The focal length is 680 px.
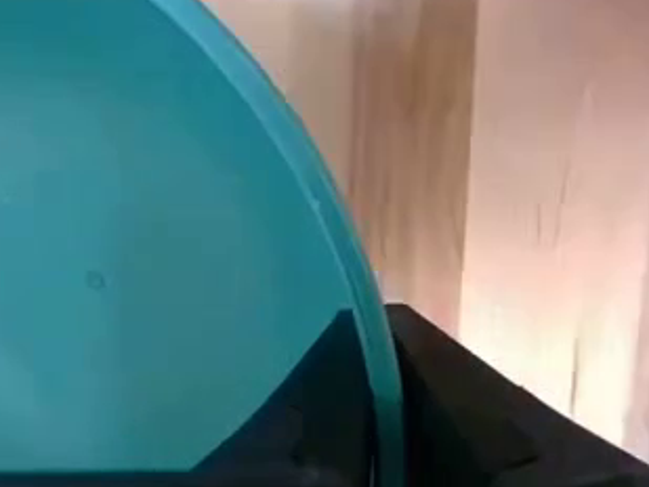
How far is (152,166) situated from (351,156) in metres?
0.069

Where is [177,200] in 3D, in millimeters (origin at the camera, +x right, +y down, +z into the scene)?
(-26, -8, 118)

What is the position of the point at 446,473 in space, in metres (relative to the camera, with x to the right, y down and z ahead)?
(0.012, 0.024, 0.071)

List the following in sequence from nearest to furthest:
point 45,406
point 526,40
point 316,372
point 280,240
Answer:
point 316,372, point 280,240, point 45,406, point 526,40

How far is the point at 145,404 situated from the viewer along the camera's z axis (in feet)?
0.432

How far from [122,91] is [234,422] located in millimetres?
62

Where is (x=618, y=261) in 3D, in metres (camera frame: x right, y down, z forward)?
(0.074, 0.004, 0.173)

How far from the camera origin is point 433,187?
174mm

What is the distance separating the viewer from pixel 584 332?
18.0cm

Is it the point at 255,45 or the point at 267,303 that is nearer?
the point at 267,303

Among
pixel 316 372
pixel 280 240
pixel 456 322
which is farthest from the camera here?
pixel 456 322

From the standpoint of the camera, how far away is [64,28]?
10.4 centimetres

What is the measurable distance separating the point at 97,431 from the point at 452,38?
119mm

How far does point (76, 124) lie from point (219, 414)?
2.30 inches

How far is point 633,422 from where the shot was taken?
185 mm

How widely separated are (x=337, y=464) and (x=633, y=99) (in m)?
0.137

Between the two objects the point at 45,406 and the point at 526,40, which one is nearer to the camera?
the point at 45,406

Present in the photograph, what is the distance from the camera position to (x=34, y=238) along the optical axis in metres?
0.126

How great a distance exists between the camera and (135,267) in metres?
0.125

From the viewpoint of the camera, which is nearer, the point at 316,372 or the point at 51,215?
the point at 316,372

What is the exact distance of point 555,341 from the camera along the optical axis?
181mm

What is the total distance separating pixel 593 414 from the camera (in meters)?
0.185

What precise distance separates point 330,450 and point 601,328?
0.136 metres
